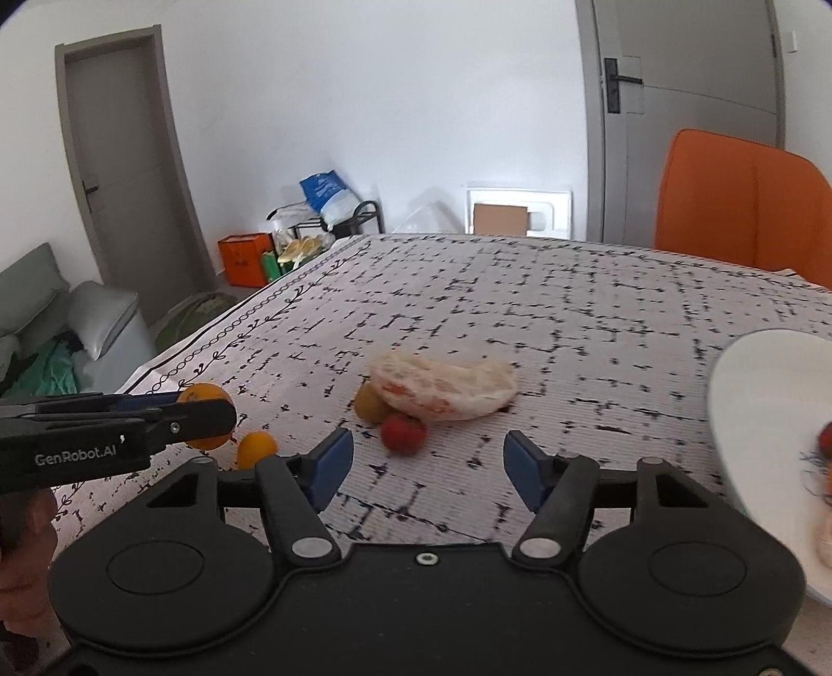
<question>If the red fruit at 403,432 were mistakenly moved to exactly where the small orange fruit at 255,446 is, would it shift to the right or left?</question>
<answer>left</answer>
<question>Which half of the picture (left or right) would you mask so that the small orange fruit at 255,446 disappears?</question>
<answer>left</answer>
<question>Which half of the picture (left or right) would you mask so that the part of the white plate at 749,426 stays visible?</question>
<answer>left</answer>
